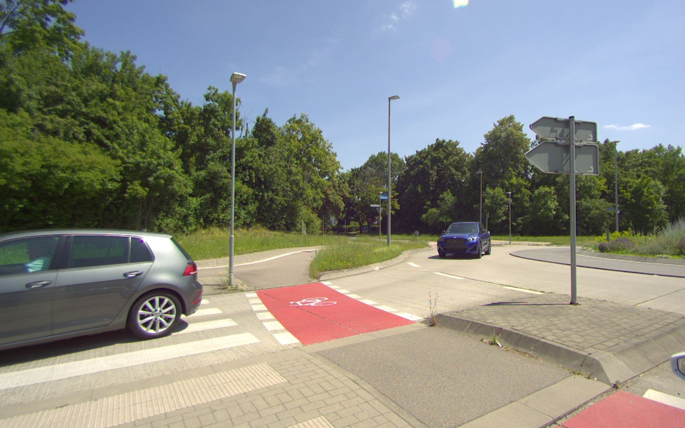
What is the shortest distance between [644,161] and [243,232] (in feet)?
220

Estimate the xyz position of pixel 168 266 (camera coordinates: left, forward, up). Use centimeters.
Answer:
(241, 492, -70)

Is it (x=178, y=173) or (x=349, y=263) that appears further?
(x=178, y=173)

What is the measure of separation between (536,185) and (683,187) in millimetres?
32862

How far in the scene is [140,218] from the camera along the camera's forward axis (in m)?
18.0

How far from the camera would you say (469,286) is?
27.3ft

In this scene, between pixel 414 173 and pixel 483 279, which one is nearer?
pixel 483 279

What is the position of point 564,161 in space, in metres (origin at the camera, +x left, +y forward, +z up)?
(-3.71, 5.87, 0.85)

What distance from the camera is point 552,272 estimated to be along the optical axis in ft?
33.8

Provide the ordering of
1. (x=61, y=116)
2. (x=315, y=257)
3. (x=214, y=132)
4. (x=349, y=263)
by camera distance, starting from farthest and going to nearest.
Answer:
(x=214, y=132) > (x=61, y=116) > (x=315, y=257) > (x=349, y=263)

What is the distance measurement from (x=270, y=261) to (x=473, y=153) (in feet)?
168

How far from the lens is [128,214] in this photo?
17303mm

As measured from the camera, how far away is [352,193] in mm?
65141

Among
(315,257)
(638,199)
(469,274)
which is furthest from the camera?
(638,199)

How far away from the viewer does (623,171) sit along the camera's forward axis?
55186 mm

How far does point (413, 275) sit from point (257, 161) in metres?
17.6

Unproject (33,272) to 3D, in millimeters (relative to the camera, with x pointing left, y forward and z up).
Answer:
(3209, 3693, -586)

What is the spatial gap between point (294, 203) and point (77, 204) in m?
16.3

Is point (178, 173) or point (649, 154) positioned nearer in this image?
point (178, 173)

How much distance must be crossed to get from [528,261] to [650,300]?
259 inches

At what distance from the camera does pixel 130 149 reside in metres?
17.0

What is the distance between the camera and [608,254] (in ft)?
46.8

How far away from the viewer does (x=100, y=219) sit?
16.5 meters
